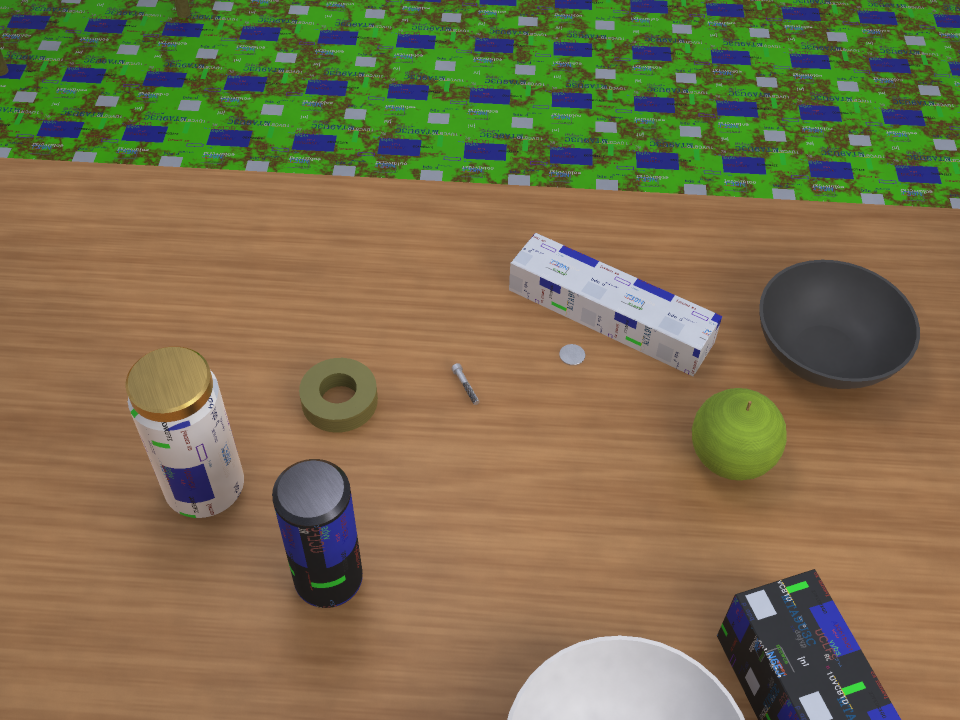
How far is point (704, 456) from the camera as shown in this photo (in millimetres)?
899

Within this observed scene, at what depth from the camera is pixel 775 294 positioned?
1010mm

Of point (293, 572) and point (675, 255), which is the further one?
point (675, 255)

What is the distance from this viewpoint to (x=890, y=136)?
83.39 inches

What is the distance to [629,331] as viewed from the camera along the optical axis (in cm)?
99.5

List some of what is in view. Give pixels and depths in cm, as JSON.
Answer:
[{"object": "jar", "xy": [185, 431], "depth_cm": 79.8}, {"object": "bowl", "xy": [838, 324], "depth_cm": 102.5}]

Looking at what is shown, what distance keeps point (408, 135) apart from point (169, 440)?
138.5 centimetres

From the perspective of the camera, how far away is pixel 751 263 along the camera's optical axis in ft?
3.530

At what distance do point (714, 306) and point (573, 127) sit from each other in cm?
114.7

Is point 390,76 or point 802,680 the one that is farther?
point 390,76

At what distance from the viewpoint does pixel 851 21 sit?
233.8cm

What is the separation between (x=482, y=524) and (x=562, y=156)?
50.67 inches

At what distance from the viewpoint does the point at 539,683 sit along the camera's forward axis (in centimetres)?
77.8

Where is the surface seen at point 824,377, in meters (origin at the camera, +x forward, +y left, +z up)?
(0.935, -0.288, -0.015)

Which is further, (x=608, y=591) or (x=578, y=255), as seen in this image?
(x=578, y=255)

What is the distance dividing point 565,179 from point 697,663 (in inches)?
53.70

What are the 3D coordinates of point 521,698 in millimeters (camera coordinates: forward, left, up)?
(764, -28, -231)

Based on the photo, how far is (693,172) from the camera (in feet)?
6.722
